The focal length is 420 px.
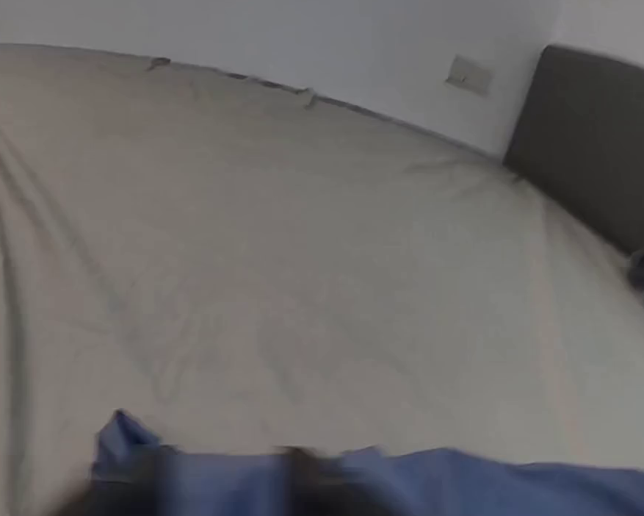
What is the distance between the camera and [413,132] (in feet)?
4.212

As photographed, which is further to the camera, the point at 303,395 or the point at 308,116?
the point at 308,116

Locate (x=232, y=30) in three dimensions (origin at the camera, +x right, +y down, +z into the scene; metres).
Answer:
(-0.258, -0.741, 1.207)

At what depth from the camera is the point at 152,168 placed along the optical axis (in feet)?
1.556

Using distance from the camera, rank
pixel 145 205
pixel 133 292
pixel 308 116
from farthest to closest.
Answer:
1. pixel 308 116
2. pixel 145 205
3. pixel 133 292

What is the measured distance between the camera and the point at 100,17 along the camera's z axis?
3.578 ft

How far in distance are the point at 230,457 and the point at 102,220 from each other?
266mm

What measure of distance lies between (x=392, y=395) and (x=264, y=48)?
4.152 ft

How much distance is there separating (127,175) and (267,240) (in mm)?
190

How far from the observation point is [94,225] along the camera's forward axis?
339mm

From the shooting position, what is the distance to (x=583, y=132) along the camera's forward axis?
1133 mm

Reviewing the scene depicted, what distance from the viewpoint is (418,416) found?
280mm

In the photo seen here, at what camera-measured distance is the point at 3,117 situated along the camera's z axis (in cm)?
49.4

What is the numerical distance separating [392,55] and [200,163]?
1.061 metres

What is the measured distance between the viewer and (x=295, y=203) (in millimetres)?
515

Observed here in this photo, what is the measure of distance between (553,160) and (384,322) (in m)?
1.219

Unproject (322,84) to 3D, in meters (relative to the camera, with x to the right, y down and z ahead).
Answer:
(0.021, -0.584, 1.351)

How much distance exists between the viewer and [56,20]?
1.057m

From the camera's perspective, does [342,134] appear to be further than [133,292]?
Yes

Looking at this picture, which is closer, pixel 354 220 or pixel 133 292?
pixel 133 292

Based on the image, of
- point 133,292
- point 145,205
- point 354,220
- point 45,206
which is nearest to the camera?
point 133,292

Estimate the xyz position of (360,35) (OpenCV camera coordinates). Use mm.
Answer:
(157, -734, 1281)

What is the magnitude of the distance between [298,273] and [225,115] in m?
0.524
